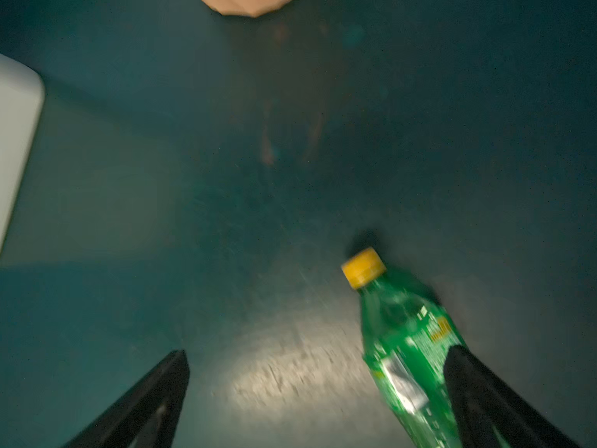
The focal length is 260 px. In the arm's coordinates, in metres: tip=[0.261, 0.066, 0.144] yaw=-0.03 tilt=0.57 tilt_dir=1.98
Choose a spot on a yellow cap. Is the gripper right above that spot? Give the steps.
Yellow cap: pixel (364, 269)
Where the gripper would land: (343, 287)
Offset right in the image ≈ 0.018 m
Offset up in the image ≈ 0.019 m
Image right, in the arm's axes = (cos(yaw), sin(yaw)) = (cos(-0.03), sin(-0.03)) = (1.000, -0.030)
Image up, in the arm's axes = (-sin(yaw), cos(yaw)) = (0.030, 1.000)
Move = offset right × image right + offset up × image up = 0.018 × (1.000, -0.030) + 0.019 × (0.030, 1.000) = (0.019, 0.018) m
Target = tip + move = (0.261, 0.066) + (0.019, 0.018) = (0.280, 0.084) m
Length of the move = √(0.019² + 0.018²) = 0.026 m
Lined up (within 0.02 m)? 0.026 ≥ 0.02, so no
